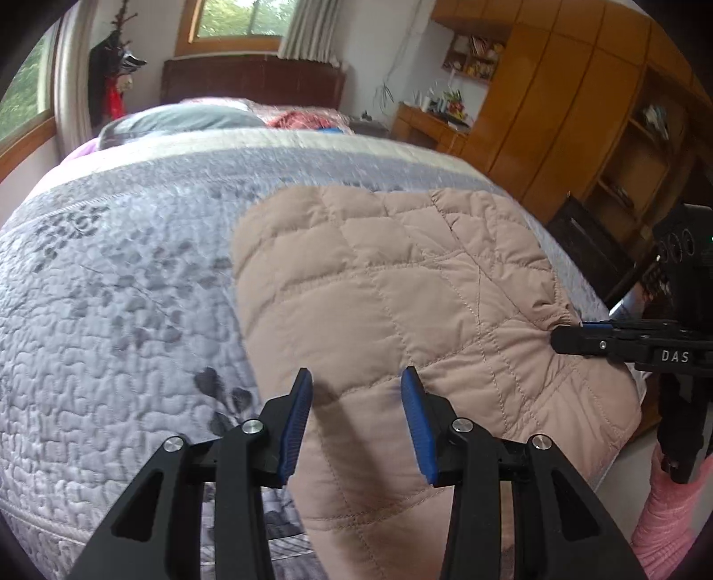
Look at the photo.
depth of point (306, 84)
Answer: 191.3cm
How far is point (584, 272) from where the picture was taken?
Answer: 85.3cm
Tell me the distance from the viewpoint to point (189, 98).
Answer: 155.3cm
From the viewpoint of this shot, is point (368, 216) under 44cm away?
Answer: yes
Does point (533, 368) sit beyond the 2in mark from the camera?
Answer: yes
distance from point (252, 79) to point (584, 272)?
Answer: 279.4cm
